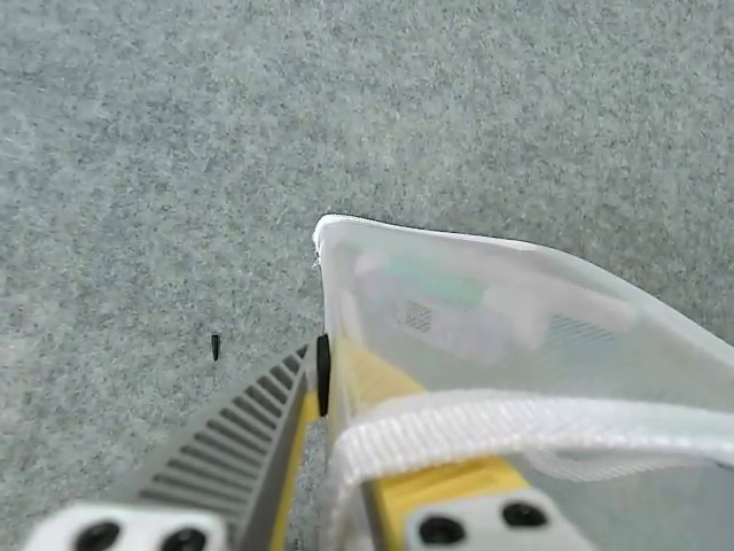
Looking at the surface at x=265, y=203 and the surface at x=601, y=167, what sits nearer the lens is the surface at x=265, y=203.
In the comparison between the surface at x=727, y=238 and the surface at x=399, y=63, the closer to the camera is the surface at x=399, y=63.
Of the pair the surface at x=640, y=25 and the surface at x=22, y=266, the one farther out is the surface at x=640, y=25.
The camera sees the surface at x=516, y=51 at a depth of 30 cm.
